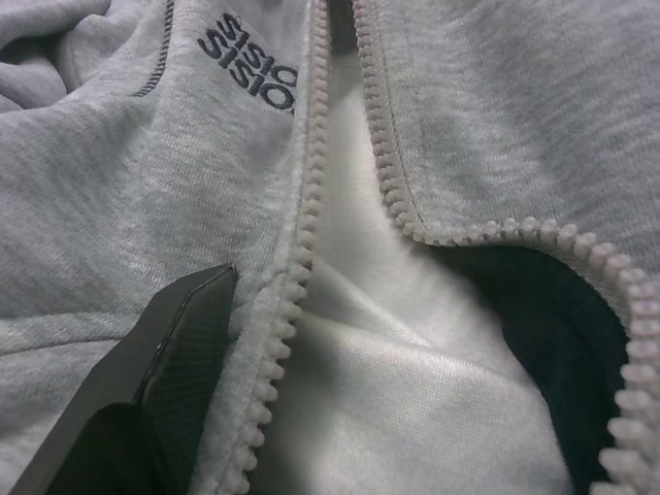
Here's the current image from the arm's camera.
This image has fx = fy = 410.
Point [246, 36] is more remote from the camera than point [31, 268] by 5 centimeters.
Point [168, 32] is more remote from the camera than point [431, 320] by 3 centimeters.
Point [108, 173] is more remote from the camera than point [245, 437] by 3 centimeters.
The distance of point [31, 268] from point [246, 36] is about 10 centimeters.
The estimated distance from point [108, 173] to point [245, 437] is 7 centimeters.
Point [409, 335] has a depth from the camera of 9 centimeters.
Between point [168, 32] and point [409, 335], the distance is 11 centimeters.
